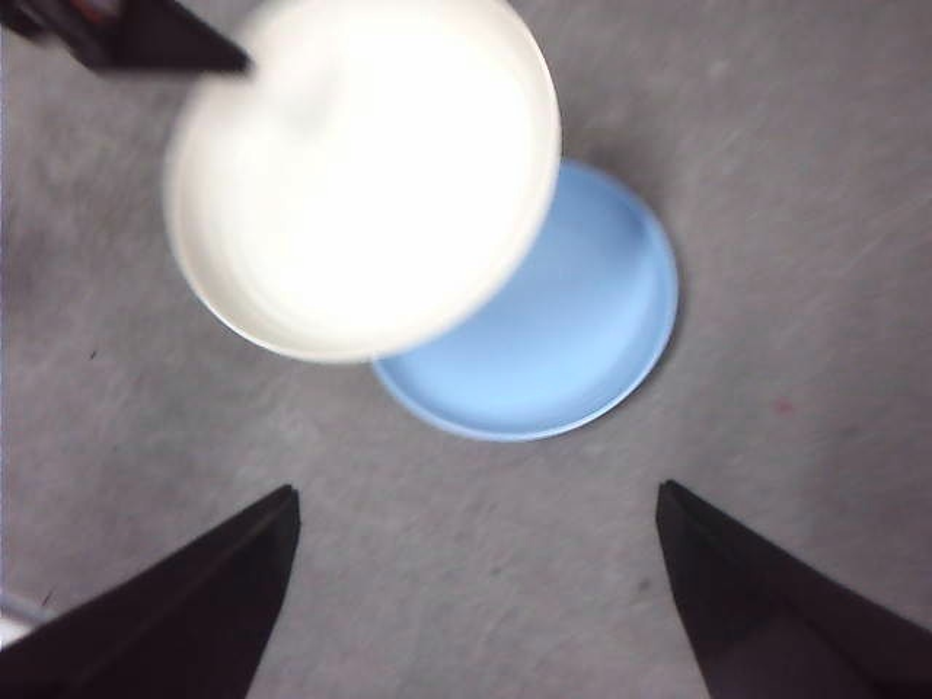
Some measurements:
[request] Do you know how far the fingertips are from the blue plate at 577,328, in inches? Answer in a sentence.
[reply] The distance from the fingertips to the blue plate at 577,328 is 12.3 inches.
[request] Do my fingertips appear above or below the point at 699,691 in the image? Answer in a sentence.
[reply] In the image, the fingertips are above the point at 699,691.
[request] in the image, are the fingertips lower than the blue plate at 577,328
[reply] Yes.
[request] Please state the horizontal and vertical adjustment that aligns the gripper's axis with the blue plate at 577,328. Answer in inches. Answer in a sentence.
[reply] It's 2.5 inches to the right and 2.8 inches down in the gripper's frame.
